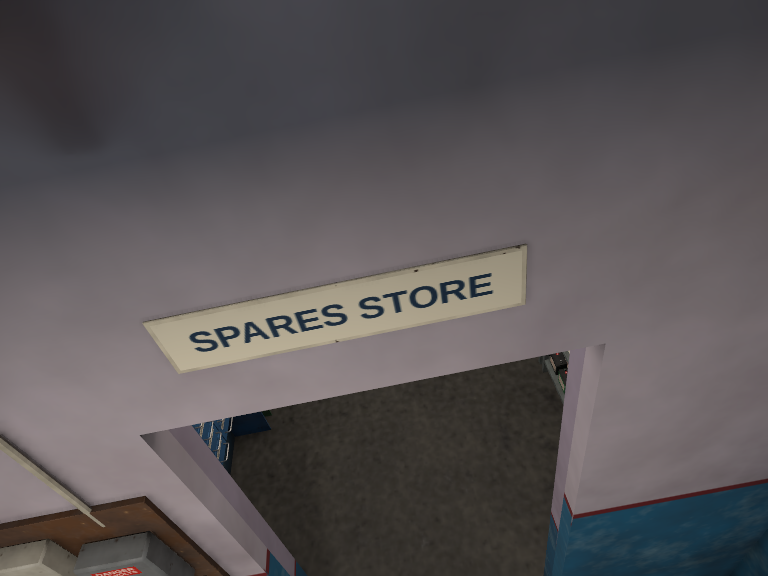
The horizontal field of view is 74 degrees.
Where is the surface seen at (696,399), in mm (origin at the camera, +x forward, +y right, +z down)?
(1297, 797, 284)

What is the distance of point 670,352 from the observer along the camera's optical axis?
1153 millimetres

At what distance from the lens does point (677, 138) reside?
0.789 metres

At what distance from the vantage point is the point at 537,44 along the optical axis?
0.672 meters

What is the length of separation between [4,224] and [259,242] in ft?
1.215

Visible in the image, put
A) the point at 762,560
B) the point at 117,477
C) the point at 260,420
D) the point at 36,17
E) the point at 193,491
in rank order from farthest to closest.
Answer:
the point at 260,420, the point at 762,560, the point at 193,491, the point at 117,477, the point at 36,17

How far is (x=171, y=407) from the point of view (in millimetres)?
1085

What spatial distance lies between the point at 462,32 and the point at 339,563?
2.882 m

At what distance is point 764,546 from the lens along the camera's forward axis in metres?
2.020

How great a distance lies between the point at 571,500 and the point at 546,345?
0.865 metres

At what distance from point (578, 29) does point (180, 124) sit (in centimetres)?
54.3

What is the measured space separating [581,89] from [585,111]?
0.036 metres

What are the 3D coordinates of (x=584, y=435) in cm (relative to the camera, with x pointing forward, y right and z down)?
(139.0, 54.8, 40.3)

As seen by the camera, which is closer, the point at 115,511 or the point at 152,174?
the point at 152,174

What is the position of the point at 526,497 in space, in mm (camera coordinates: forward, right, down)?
(2917, 817, 1201)

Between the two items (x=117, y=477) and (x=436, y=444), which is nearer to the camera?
(x=117, y=477)

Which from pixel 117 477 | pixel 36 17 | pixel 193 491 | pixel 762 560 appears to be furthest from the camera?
pixel 762 560

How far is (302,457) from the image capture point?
3.350m

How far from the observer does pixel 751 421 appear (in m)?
1.404

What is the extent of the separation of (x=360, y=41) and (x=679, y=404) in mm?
1195

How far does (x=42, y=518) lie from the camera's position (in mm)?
1308

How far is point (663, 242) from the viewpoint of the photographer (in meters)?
0.929

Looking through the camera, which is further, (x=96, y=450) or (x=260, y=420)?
(x=260, y=420)
